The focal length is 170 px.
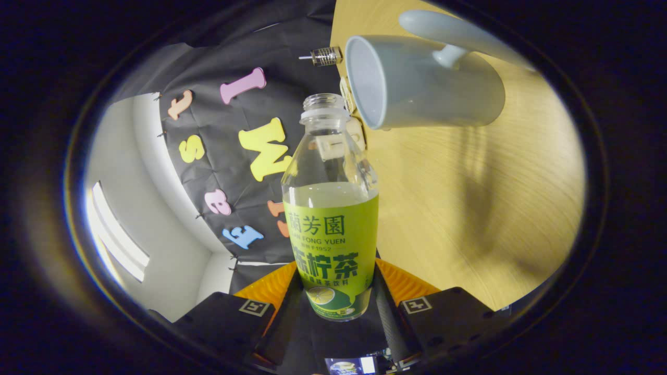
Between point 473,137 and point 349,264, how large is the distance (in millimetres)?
173

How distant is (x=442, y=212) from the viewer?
0.735 feet

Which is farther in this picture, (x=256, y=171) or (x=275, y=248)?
(x=275, y=248)

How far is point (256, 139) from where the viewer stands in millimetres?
787

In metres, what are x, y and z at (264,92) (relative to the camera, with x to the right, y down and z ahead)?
(-0.369, -0.570, 0.638)

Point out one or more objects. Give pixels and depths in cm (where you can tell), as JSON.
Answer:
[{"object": "bottle", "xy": [330, 219], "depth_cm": 8.4}, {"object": "small metal fitting", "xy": [324, 55]}, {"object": "pale grey cup", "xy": [425, 84]}, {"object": "wooden table", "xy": [469, 208], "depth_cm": 14.9}]

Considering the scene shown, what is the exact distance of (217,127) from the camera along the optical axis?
2.365ft

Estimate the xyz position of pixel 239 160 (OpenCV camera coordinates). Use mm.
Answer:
(-584, -207, 852)

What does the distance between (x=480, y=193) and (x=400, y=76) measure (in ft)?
0.488

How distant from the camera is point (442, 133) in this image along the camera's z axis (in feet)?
0.584

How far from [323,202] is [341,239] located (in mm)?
25

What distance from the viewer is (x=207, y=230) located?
1406 millimetres

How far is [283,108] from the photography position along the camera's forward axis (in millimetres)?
697

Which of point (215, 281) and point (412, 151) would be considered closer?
point (412, 151)

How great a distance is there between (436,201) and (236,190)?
110.1 cm

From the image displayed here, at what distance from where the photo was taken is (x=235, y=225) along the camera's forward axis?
113.1cm

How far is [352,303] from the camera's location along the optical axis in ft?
0.317

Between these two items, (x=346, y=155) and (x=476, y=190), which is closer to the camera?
(x=346, y=155)
